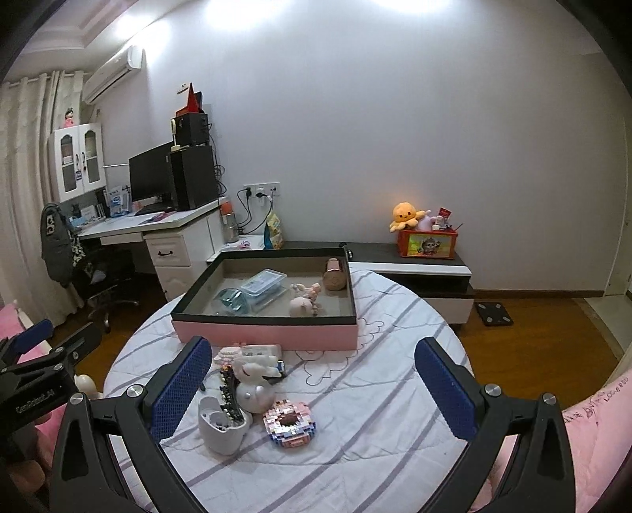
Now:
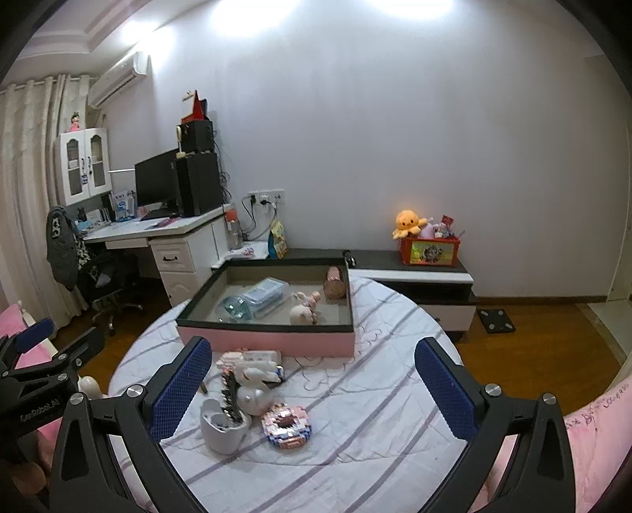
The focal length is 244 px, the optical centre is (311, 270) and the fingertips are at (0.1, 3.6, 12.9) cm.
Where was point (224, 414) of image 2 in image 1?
[224, 413]
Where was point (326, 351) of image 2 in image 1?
[328, 344]
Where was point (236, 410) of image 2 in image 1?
[236, 408]
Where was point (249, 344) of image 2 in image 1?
[248, 338]
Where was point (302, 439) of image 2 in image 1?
[306, 437]
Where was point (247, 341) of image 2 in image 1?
[245, 334]
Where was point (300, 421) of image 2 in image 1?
[303, 418]
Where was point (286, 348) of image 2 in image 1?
[286, 341]
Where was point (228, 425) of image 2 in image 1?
[228, 424]
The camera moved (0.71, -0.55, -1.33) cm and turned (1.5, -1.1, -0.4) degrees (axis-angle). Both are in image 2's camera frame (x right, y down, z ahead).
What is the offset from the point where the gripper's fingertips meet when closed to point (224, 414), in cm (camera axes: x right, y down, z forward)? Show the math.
Same point in image 1: (224, 413)
Lens distortion: too large to triangulate
Depth by eye ≈ 22.2 cm
Right of the camera ≈ -9.6 cm
Down from the camera ≈ 15.9 cm
Offset = (right, down, depth) - fingertips = (-9.6, 15.9, 22.2) - (0.1, 3.6, 12.9) = (-9.7, 12.3, 9.3) cm
If I closed now, would that point be between the fingertips? no
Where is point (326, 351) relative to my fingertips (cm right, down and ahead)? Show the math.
Same point in image 1: (328, 344)
Lens distortion: small
With the camera's turn undone = (328, 344) rotated by (-1.5, 1.1, 0.4) degrees = (332, 351)
Disparity in x = 332 - 326 = 6 px, too small to triangulate
Depth by eye ≈ 33.6 cm
Right of the camera ≈ 2.1 cm
Down from the camera ≈ 11.6 cm
Offset = (right, down, depth) - fingertips = (2.1, 11.6, 33.6) - (0.1, 3.6, 12.9) = (2.0, 8.0, 20.7) cm
If I closed now, would that point be between the fingertips? no
